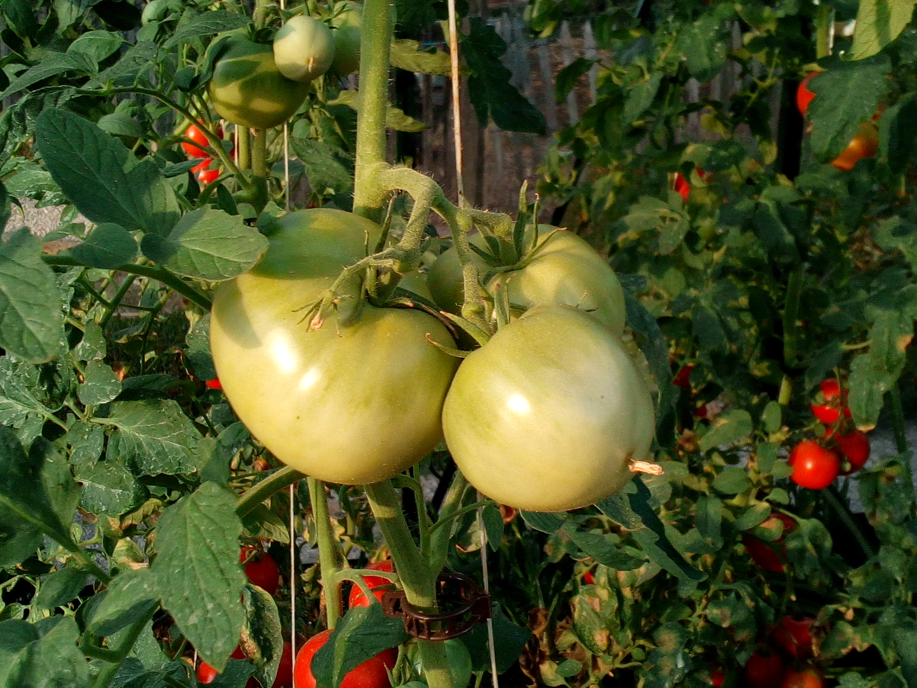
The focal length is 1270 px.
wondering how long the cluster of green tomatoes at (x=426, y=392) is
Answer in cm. 13.8
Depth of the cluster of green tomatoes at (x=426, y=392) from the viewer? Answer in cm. 40.1
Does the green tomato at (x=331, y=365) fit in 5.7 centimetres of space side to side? nope
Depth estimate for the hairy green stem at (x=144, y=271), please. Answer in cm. 41.3
